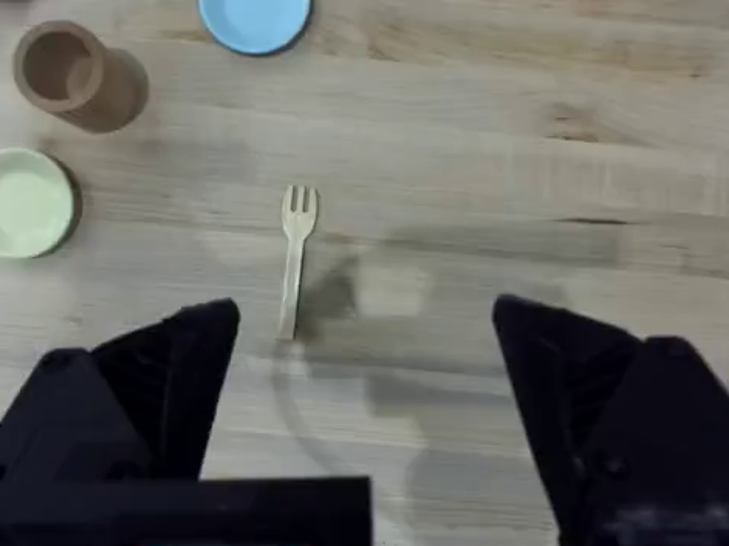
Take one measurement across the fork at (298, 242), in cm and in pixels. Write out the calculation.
True size ≈ 9.7 cm
Edges: (296, 319), (300, 186)
Apparent size = √((300 − 296)² + (319 − 186)²) = 133 px
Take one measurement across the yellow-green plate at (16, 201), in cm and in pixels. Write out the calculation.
True size ≈ 7.7 cm
Edges: (17, 149), (17, 257)
Apparent size = 257 − 149 = 108 px
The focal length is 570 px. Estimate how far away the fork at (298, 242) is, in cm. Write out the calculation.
Distance from the camera = focal length × true size ÷ apparent size = 570 × 9.7 ÷ 133 = 41.6 cm
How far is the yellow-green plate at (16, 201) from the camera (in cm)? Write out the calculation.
Distance from the camera = focal length × true size ÷ apparent size = 570 × 7.7 ÷ 108 = 40.6 cm
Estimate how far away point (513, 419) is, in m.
0.414
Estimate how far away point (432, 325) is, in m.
0.414
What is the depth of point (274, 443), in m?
0.414
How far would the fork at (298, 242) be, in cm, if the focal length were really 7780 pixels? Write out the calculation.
Distance from the camera = focal length × true size ÷ apparent size = 7780 × 9.7 ÷ 133 = 567.4 cm
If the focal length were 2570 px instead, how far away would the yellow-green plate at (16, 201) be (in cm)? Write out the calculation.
Distance from the camera = focal length × true size ÷ apparent size = 2570 × 7.7 ÷ 108 = 183.2 cm
